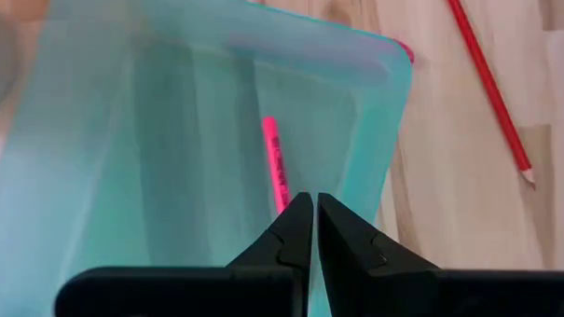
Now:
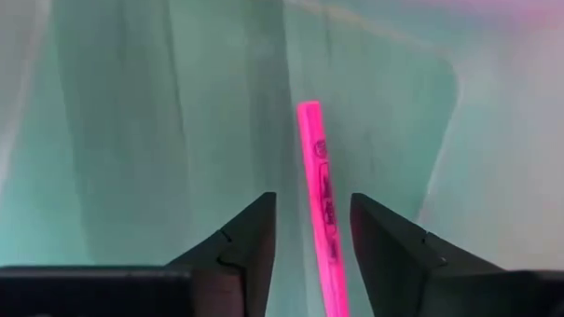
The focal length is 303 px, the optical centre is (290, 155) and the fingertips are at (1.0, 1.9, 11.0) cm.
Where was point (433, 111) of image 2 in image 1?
[343, 125]
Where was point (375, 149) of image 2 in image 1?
[307, 148]
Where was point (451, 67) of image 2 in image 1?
[353, 99]
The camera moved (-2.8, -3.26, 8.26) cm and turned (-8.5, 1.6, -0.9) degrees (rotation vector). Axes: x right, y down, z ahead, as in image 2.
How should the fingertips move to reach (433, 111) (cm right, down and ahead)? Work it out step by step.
Match in image 1: (343, 125)
Lens distortion: small
Without the rotation = (343, 125) rotated by (8.5, -1.6, 0.9) degrees = (336, 80)
Disparity in x = 336 - 433 = -97 px
Pixels from centre = 336 - 290 = 46 px
Depth = (focal length * move right - pixels from centre * move ahead) / disparity = (303 * (-2.8) - 46 * 8.26) / (-97) = (-848.4 - 379.96) / (-97) = -1228.36 / (-97) = 12.7 cm
Right of the camera = (x - centre x) * depth / focal length = (433 - 290) * 12.7 / 303 = 6.0 cm
Down from the camera = (y - centre y) * depth / focal length = (111 - 155) * 12.7 / 303 = -1.8 cm
From the fingertips = (right, down, depth) - fingertips = (6.0, -1.8, 12.7) - (1.0, 1.9, 11.0) = (5.0, -3.7, 1.7) cm
Would the fingertips close on that exact spot? no
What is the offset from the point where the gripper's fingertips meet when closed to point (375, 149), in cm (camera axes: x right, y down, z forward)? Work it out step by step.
Match in image 1: (307, 148)
Lens distortion: small
Without the rotation = (307, 148) rotated by (8.5, -1.6, 0.9) degrees = (299, 103)
Disparity in x = 299 - 375 = -76 px
Pixels from centre = 299 - 290 = 9 px
Depth = (focal length * move right - pixels from centre * move ahead) / disparity = (303 * (-2.8) - 9 * 8.26) / (-76) = (-848.4 - 74.34) / (-76) = -922.74 / (-76) = 12.1 cm
Right of the camera = (x - centre x) * depth / focal length = (375 - 290) * 12.1 / 303 = 3.4 cm
Down from the camera = (y - centre y) * depth / focal length = (149 - 155) * 12.1 / 303 = -0.2 cm
From the fingertips = (right, down, depth) - fingertips = (3.4, -0.2, 12.1) - (1.0, 1.9, 11.0) = (2.4, -2.1, 1.1) cm
Would the fingertips close on that exact spot? no
